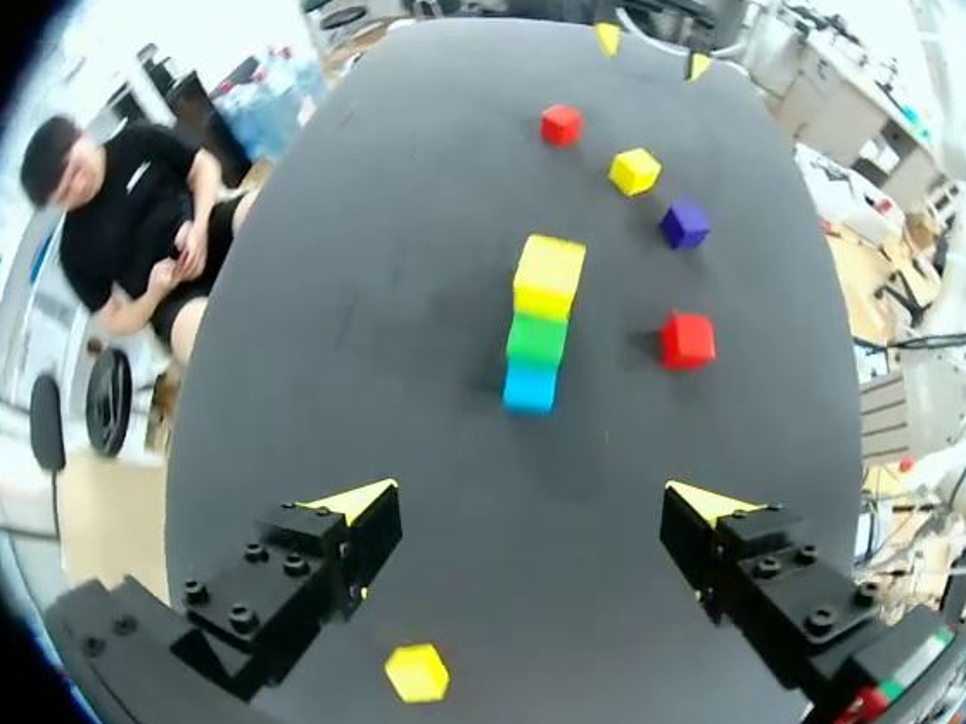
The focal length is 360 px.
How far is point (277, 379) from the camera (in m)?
0.246
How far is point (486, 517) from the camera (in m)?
0.225
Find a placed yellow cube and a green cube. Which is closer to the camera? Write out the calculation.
Placed yellow cube: pixel (550, 268), depth ≈ 18.1 cm
Green cube: pixel (538, 339), depth ≈ 20.2 cm
Compare the depths: 18.1 < 20.2
Closer to the camera: placed yellow cube
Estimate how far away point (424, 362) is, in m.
0.257
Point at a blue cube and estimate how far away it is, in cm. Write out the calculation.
Pixel: (531, 382)
Edges: (504, 384), (554, 392)
Span in the image = √((554 − 504)² + (392 − 384)²) = 51 px
Real span ≈ 3.1 cm
Depth = focal length × real span / span in the image = 360 × 3.1 / 51 = 21.9 cm
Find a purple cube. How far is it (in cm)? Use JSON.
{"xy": [683, 225], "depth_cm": 27.1}
